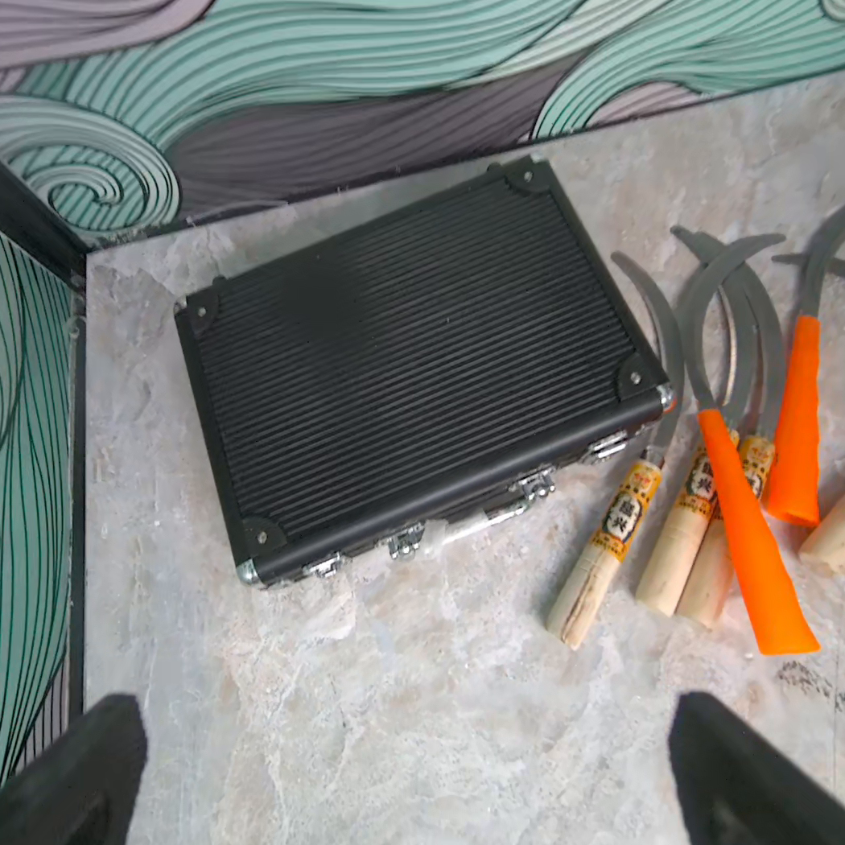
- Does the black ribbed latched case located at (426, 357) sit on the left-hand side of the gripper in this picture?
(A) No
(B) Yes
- A
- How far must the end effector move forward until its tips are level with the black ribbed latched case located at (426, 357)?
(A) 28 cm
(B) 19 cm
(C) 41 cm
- A
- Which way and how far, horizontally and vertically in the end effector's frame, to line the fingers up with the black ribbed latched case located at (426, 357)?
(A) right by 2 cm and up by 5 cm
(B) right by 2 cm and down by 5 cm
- B
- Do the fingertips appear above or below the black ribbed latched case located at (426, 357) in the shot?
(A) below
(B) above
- A
